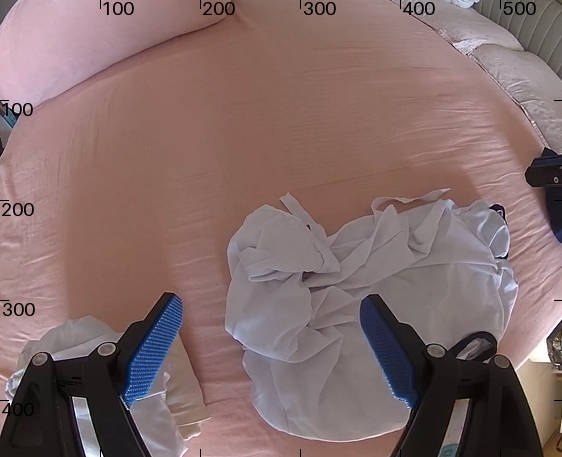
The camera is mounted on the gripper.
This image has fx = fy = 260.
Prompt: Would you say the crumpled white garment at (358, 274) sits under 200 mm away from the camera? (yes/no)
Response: No

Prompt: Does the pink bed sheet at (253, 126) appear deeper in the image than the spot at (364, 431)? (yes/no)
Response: Yes

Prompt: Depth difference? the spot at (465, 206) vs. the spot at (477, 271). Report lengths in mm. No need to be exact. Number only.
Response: 43

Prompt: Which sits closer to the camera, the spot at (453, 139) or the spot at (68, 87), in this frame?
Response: spot at (453, 139)

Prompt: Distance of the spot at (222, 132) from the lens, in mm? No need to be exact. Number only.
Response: 378

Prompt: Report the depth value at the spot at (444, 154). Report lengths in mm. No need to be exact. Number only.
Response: 342

